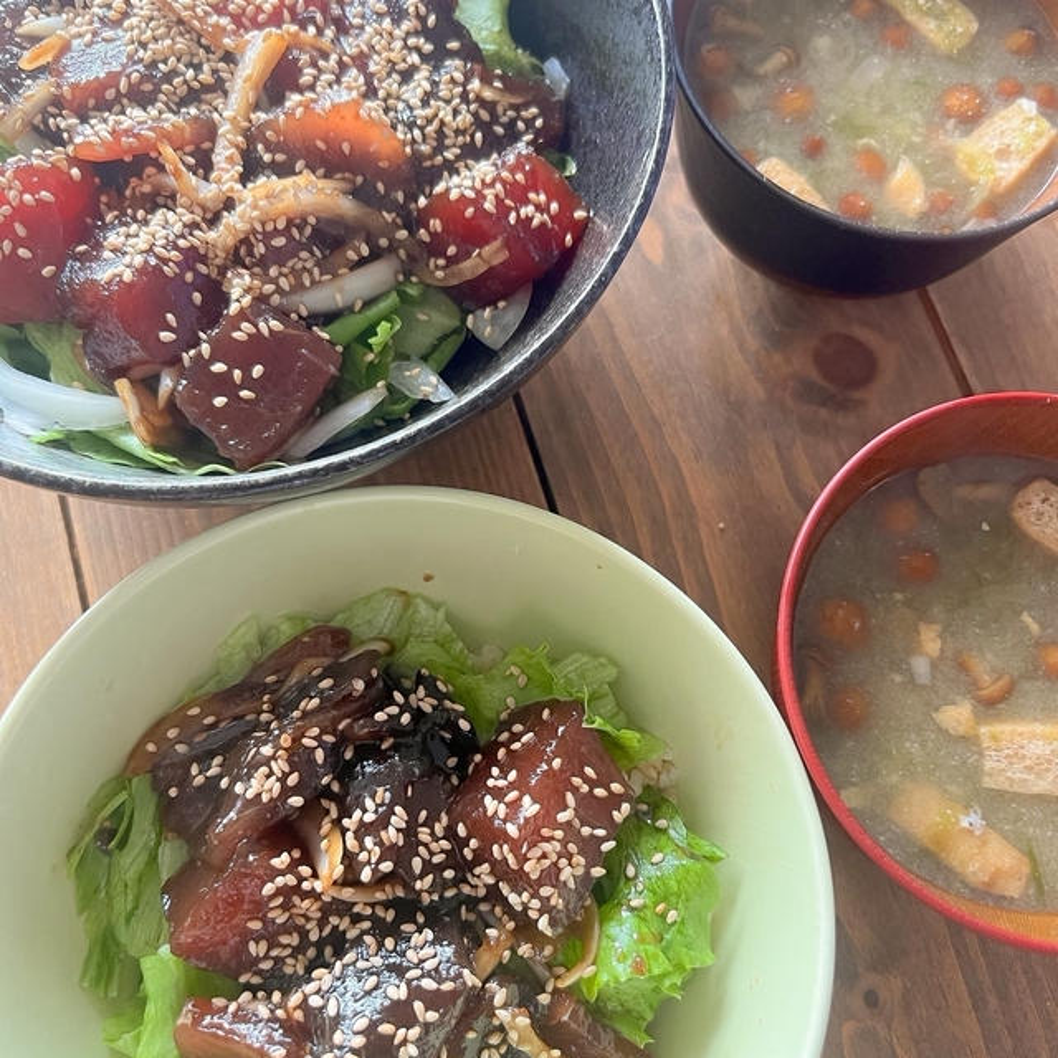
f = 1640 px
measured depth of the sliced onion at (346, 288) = 32 cm
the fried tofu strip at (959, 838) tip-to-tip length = 3 cm
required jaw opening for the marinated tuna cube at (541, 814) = 3 cm
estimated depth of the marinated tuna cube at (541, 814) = 31 cm
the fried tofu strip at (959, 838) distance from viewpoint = 33 cm
